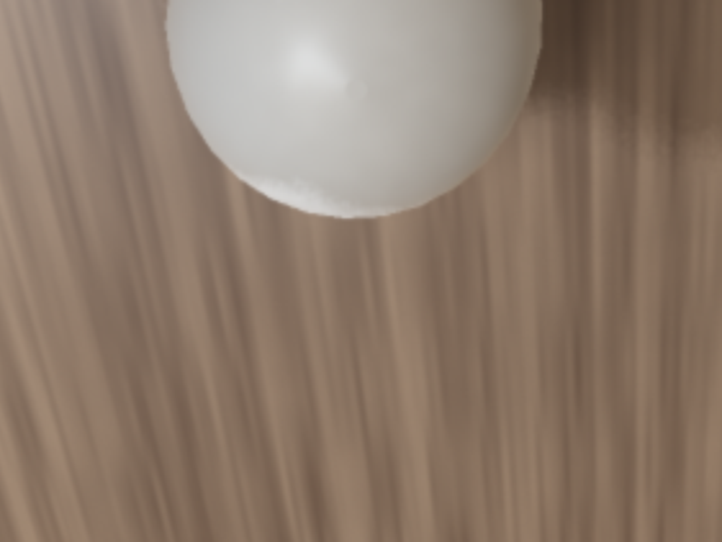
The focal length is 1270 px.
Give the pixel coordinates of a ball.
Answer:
(353, 21)

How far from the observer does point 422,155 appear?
0.700 feet

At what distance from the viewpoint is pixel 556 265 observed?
11.50 inches

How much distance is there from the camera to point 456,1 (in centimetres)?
20.5

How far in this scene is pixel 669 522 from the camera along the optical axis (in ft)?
1.07

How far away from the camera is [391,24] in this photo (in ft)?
0.66

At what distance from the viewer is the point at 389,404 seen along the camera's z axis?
1.011ft

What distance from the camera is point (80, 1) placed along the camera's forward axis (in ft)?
0.87
